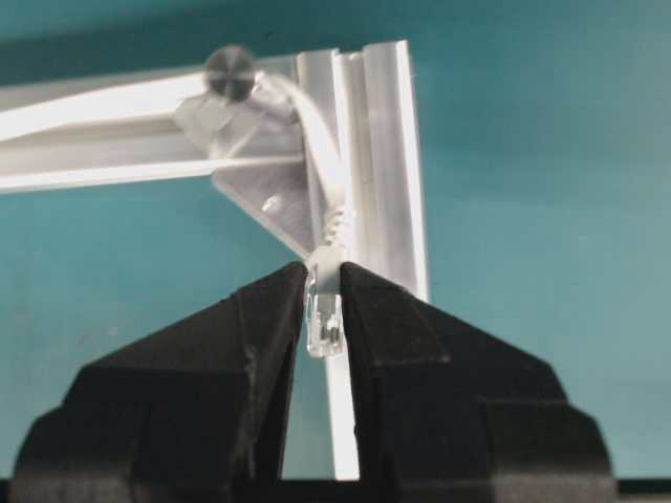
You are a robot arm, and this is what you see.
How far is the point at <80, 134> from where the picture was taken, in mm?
200 mm

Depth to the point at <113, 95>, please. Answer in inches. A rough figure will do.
8 in

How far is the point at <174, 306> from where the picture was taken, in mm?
231 mm

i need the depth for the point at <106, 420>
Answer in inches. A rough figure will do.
3 in

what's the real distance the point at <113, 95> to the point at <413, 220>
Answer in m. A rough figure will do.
0.09 m

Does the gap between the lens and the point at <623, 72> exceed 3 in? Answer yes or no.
yes

